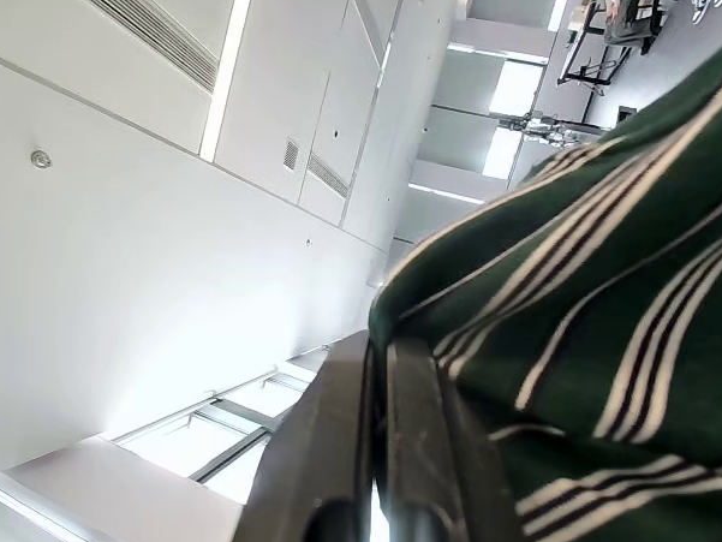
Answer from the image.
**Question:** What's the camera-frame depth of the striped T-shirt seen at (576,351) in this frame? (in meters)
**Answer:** 0.088

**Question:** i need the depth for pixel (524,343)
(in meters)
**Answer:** 0.090

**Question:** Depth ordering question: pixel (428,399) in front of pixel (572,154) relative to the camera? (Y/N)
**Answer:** Y

